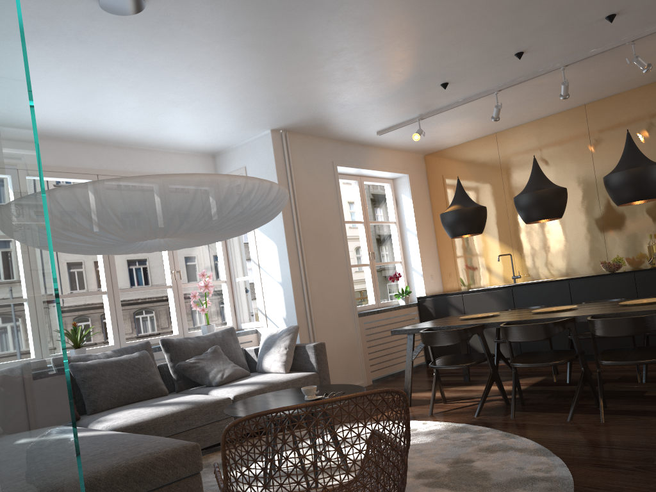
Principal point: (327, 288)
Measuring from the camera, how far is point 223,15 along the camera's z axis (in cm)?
336

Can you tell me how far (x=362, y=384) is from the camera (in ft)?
20.6

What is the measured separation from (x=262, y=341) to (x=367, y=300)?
46928mm

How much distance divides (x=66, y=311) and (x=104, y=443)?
171ft

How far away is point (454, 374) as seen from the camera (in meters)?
6.28

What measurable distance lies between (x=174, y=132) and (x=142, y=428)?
115 inches

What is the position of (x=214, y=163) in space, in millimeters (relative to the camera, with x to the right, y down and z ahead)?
(-1268, -1393, 6315)

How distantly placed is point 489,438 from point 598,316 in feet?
3.69

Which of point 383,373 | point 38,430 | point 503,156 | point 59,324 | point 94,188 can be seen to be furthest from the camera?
point 503,156

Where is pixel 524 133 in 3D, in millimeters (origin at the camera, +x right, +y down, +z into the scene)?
(2378, -1871, 6837)

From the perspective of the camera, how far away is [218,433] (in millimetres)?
4133

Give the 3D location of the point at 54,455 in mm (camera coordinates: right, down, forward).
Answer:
(-597, 364, 1237)

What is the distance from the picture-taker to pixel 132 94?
14.2 ft

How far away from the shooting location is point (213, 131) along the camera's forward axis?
5.50 meters

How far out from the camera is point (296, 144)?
19.5 ft

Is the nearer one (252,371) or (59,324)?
(59,324)

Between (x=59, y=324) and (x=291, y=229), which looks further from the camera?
(x=291, y=229)

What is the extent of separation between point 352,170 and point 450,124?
121 cm

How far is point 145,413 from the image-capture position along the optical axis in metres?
3.88

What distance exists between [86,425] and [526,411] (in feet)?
10.3

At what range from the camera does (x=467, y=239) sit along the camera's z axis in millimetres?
7455

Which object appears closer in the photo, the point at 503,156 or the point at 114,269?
the point at 114,269

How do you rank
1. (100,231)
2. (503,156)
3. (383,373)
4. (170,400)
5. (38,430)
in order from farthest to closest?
(503,156) > (383,373) > (170,400) > (100,231) > (38,430)
